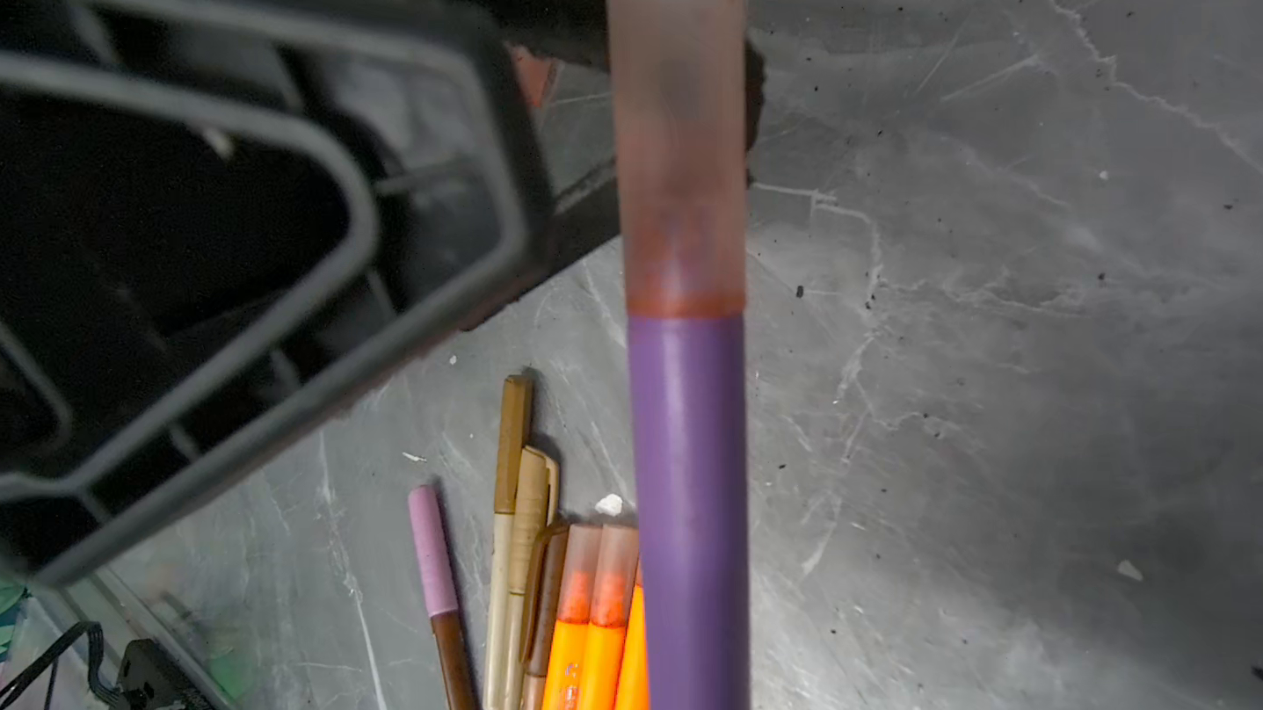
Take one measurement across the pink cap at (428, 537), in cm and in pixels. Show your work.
Real span ≈ 5.7 cm
Edges: (418, 487), (443, 612)
Span in the image = √((443 - 418)² + (612 - 487)²) = 127 px
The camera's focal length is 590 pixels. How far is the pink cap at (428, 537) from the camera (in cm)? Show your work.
Distance from the camera = focal length · real span / span in the image = 590 · 5.7 / 127 = 26.5 cm
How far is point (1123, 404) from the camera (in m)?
0.17
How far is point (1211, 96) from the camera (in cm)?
16.7
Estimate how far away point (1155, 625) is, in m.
0.16
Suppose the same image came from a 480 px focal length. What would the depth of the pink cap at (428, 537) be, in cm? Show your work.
Distance from the camera = focal length · real span / span in the image = 480 · 5.7 / 127 = 21.5 cm
